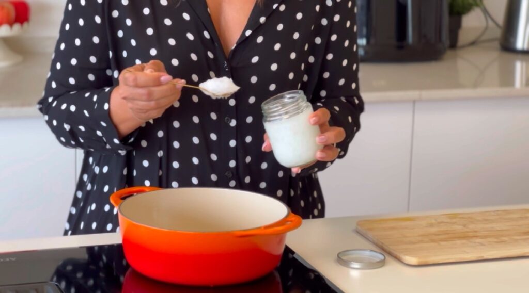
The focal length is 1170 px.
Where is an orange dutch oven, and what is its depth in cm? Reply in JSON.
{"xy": [202, 234], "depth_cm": 154.5}
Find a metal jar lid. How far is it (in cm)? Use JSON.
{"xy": [361, 258], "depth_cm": 174.8}
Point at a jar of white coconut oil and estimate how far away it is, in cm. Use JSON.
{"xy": [291, 129], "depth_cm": 181.1}
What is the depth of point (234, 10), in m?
2.169
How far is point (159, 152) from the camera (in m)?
2.093
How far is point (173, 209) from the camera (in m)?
1.730
